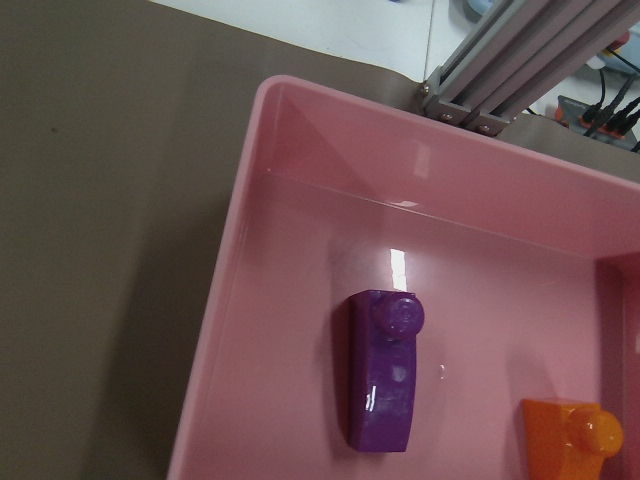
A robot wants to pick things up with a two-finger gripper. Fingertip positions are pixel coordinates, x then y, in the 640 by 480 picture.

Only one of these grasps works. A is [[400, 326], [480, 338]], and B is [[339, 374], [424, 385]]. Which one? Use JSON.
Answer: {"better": "B", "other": "finger_hits_object"}

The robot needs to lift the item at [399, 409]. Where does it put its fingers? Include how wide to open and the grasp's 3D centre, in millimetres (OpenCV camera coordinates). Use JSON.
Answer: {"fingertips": [[341, 368], [426, 370]], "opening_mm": 55, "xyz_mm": [39, 78, 286]}

